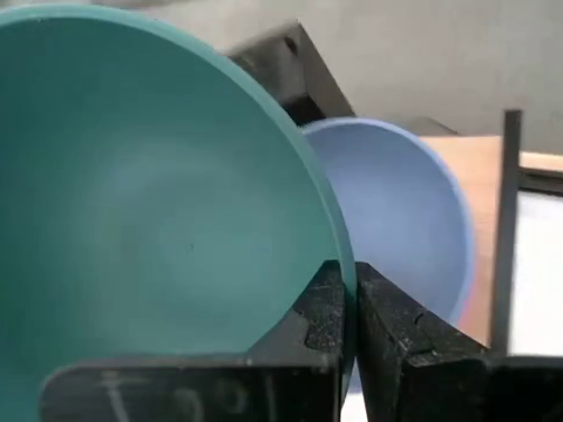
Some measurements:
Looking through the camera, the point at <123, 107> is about 123 mm away.
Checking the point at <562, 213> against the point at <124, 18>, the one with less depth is the point at <124, 18>.
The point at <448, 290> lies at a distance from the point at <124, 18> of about 202 mm.
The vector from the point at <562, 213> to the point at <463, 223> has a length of 216 mm.
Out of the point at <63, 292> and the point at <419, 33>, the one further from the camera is the point at <419, 33>.
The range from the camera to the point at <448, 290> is 212 mm.
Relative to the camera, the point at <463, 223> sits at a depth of 214 mm.
